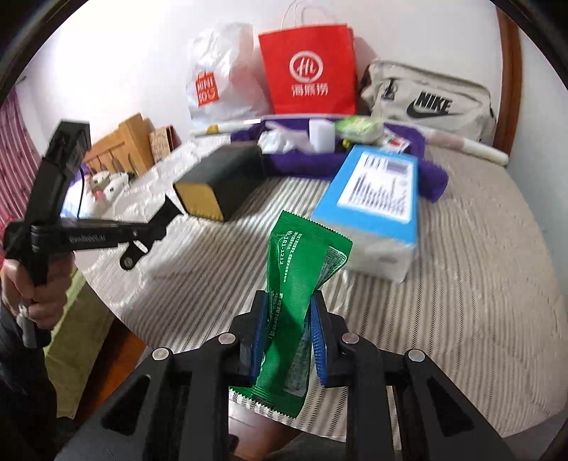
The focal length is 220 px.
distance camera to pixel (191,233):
27.7 cm
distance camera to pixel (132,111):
75.9 cm
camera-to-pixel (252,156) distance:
29.5 cm
